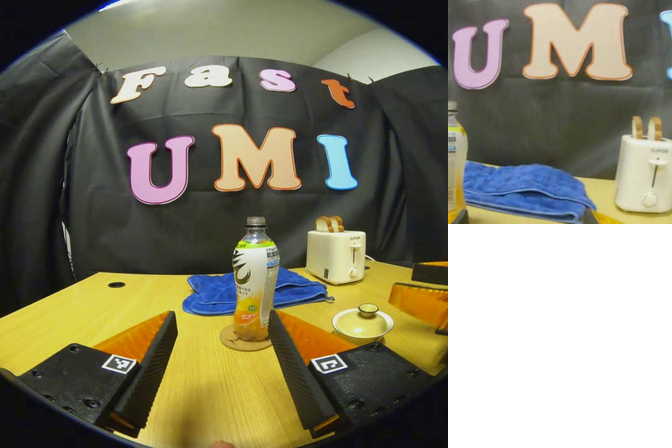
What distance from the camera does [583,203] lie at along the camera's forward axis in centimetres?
40.0

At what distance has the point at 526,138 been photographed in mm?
819

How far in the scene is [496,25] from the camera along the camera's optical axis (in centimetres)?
87.2

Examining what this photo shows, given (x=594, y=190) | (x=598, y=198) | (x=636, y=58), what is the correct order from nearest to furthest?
(x=598, y=198), (x=594, y=190), (x=636, y=58)

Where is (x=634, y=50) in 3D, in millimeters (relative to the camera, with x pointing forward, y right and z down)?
(740, 264, -245)

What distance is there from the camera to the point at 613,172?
732 millimetres

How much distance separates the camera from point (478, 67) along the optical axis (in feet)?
2.896

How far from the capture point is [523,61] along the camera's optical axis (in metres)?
0.832

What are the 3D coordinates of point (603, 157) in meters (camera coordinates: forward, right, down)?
(0.752, 0.154, 0.177)

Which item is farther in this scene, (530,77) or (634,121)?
(530,77)

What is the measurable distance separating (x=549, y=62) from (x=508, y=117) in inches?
10.98

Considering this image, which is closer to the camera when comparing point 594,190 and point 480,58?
point 594,190

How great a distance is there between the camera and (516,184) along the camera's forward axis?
43.8cm

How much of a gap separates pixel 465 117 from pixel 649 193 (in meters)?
0.769

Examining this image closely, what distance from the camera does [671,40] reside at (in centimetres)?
69.9

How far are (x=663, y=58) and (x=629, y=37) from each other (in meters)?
0.147

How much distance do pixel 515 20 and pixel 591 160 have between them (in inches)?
27.17

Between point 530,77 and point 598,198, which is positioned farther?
point 530,77

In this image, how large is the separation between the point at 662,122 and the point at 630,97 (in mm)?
147

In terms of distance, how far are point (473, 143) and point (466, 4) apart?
778 millimetres

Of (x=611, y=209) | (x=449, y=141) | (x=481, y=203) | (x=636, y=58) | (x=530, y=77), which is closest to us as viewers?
(x=449, y=141)

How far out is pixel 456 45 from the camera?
923 millimetres

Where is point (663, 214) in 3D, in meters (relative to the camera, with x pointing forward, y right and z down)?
(0.403, 0.231, 0.242)
